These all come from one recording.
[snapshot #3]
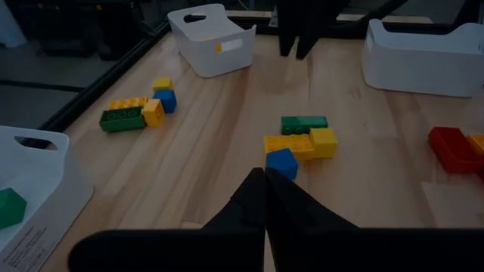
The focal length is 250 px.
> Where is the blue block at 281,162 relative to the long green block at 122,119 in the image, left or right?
Right
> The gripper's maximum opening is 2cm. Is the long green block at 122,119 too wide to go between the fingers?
Yes
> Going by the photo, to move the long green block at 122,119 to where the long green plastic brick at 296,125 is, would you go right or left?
Right
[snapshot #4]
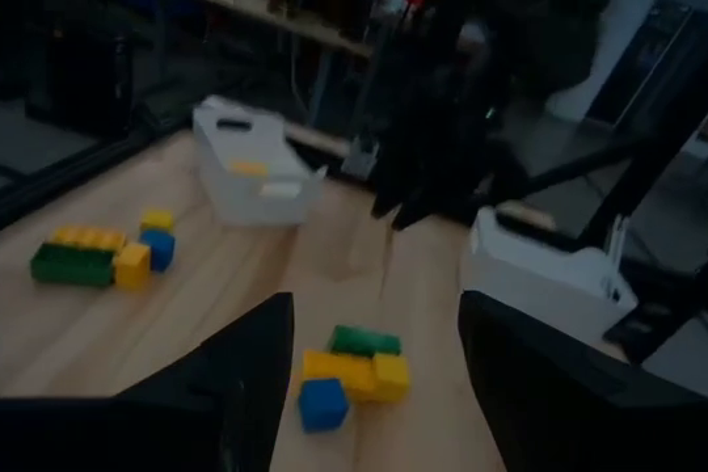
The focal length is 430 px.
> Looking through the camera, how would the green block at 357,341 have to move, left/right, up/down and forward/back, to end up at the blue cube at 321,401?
3.0cm to the left; 3.2cm down; 6.2cm back
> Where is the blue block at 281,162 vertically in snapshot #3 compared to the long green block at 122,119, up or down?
Down
